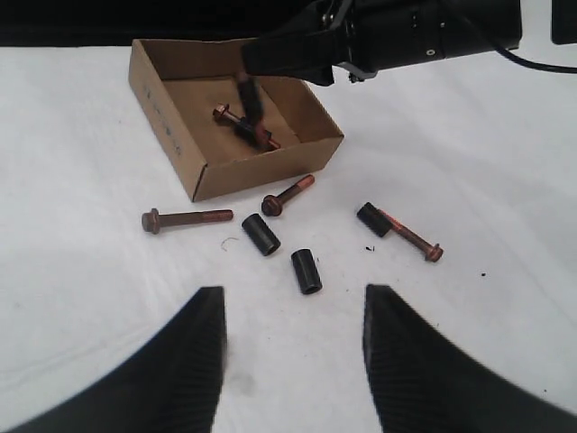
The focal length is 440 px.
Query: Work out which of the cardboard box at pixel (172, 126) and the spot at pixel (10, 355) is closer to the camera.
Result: spot at pixel (10, 355)
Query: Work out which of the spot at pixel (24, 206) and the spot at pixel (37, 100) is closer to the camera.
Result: spot at pixel (24, 206)
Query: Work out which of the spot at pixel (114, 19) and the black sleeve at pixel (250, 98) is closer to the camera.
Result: black sleeve at pixel (250, 98)
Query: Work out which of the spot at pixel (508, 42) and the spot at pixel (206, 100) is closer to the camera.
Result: spot at pixel (508, 42)
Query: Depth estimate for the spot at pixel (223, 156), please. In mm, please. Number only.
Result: 419
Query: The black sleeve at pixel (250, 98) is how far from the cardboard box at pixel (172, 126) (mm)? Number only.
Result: 87
